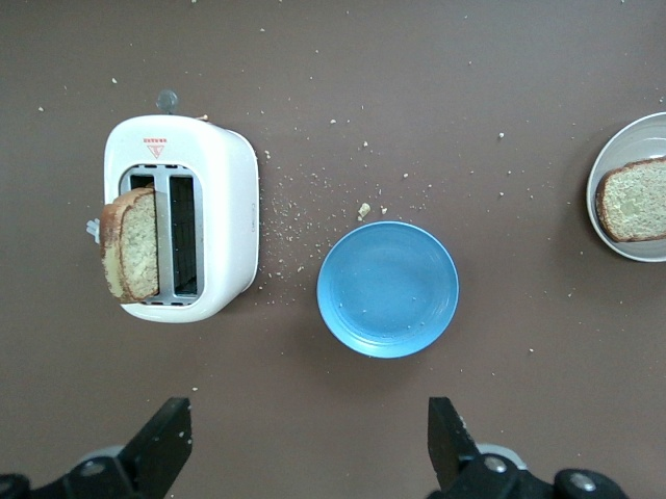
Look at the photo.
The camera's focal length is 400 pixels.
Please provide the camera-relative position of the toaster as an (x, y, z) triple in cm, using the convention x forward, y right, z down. 41.7, -12.6, -3.6
